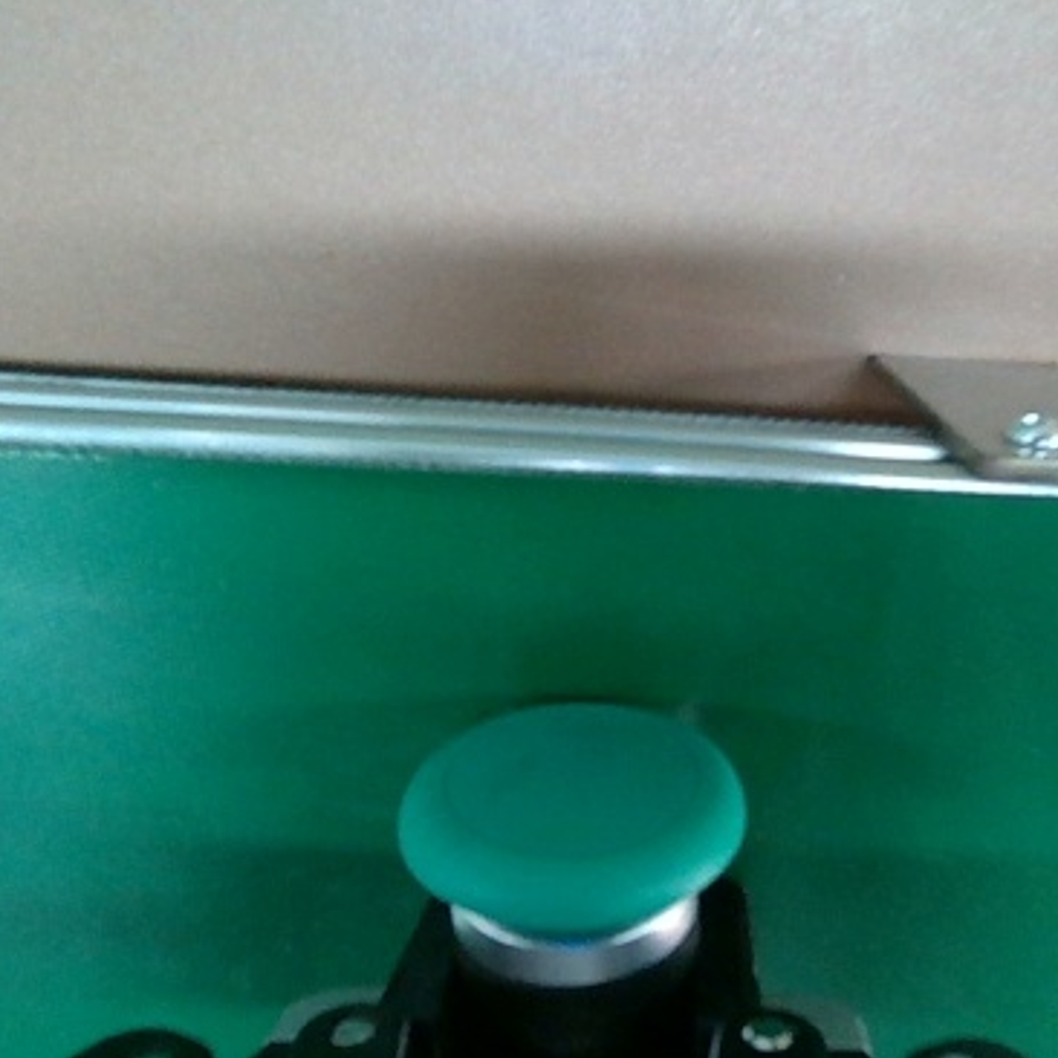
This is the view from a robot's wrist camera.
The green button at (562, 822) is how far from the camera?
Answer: 12.3 cm
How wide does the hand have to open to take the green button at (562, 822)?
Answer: 3.9 cm
